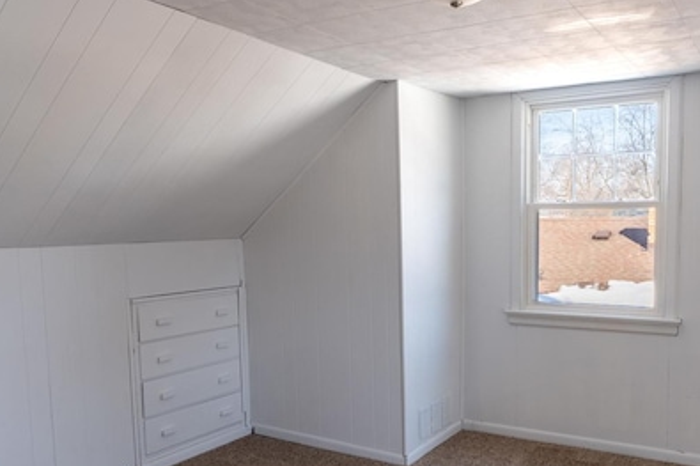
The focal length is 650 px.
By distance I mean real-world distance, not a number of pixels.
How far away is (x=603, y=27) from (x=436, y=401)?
2.28 m

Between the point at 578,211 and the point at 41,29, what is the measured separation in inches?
108

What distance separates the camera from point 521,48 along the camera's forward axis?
9.14ft

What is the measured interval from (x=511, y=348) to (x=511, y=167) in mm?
1097

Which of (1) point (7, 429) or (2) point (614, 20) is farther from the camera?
(1) point (7, 429)

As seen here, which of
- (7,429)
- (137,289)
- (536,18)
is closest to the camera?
(536,18)

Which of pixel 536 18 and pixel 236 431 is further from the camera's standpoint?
pixel 236 431

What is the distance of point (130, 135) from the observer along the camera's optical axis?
2.84 m

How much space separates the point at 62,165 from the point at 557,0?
2008 mm

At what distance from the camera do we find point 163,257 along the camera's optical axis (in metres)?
3.75

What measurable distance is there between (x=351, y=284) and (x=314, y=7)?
5.69 ft

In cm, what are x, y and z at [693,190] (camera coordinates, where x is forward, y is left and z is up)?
(324, -180, 23)

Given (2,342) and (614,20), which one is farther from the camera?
(2,342)

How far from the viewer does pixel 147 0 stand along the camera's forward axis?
90.5 inches

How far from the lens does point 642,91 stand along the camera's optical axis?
339 centimetres

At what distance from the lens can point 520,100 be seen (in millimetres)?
3784

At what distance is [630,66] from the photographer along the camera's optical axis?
10.1 feet

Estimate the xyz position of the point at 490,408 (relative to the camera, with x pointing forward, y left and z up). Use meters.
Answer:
(3.94, -0.88, -1.10)

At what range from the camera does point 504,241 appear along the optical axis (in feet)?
12.7

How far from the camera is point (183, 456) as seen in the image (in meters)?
3.79

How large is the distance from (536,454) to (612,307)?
0.95 m

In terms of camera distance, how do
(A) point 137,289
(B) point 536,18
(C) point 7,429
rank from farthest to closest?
1. (A) point 137,289
2. (C) point 7,429
3. (B) point 536,18

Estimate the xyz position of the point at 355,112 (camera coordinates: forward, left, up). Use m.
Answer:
(3.62, -0.04, 0.65)
